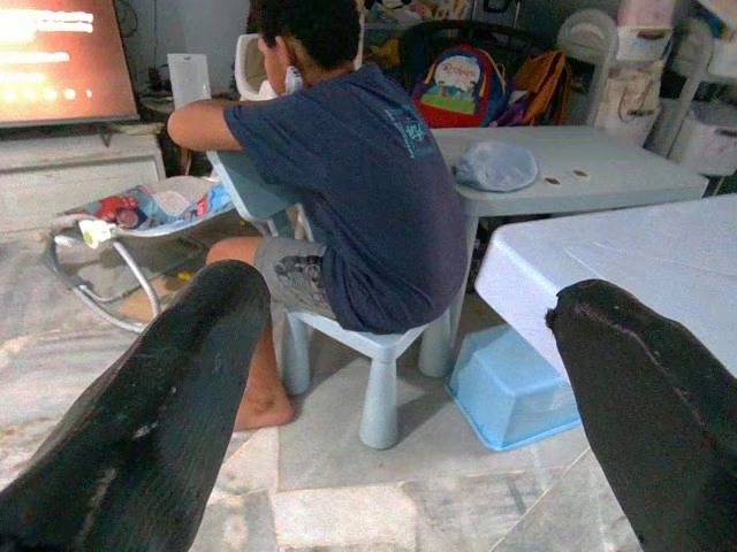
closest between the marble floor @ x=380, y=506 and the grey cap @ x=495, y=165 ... the marble floor
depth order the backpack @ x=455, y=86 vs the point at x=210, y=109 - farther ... the backpack @ x=455, y=86
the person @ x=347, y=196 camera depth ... 0.771 m
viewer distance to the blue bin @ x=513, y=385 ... 0.954 m
